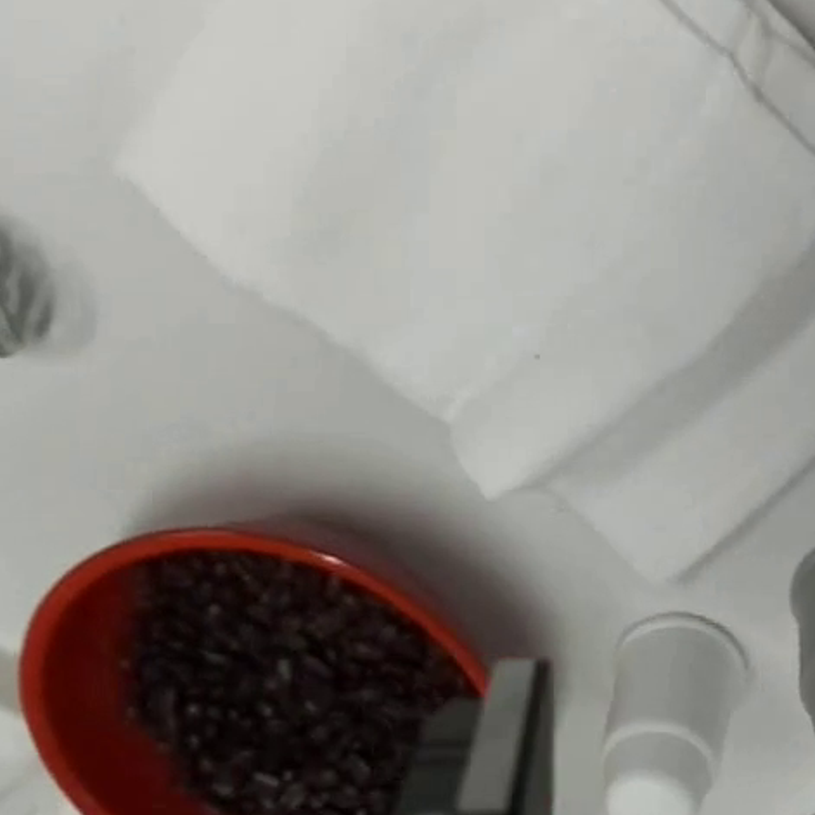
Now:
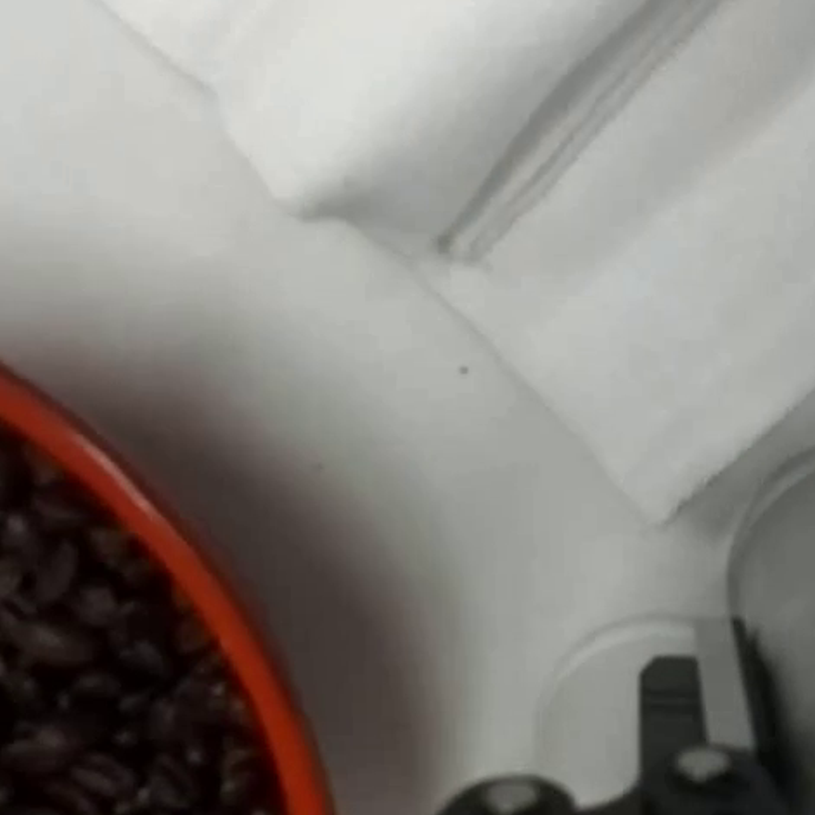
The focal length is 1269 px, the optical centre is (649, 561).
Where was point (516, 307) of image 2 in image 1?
[586, 492]
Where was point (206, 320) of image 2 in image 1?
[428, 489]
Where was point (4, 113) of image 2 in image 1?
[322, 397]
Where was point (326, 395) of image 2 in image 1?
[489, 522]
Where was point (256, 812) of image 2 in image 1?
hidden
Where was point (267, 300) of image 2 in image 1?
[458, 480]
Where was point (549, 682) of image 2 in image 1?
[608, 650]
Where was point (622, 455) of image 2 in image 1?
[640, 559]
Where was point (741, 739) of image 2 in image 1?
on the gripper
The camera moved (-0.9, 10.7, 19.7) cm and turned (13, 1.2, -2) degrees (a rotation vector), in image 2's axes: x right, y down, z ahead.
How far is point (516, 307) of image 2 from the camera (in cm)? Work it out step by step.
Match in image 1: (586, 492)
Lens distortion: small
With the camera's turn undone = (586, 492) rotated by (-13, -1.2, 2) degrees = (556, 780)
Parallax in y = 780 - 307 = 473 px
Pixels from centre = 780 - 561 = 219 px
Depth = (focal length × move down - pixels from centre × move ahead) / parallax = (1269 × 10.7 - 219 × 19.7) / 473 = (13578.3 - 4314.3) / 473 = 9264 / 473 = 19.6 cm
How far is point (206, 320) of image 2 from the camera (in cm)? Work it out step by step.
Match in image 1: (428, 489)
Lens distortion: small
With the camera's turn undone = (428, 489) rotated by (-13, -1.2, 2) degrees = (395, 771)
Parallax in y = 771 - 320 = 451 px
Pixels from centre = 771 - 561 = 210 px
Depth = (focal length × move down - pixels from centre × move ahead) / parallax = (1269 × 10.7 - 210 × 19.7) / 451 = (13578.3 - 4137) / 451 = 9441.3 / 451 = 20.9 cm
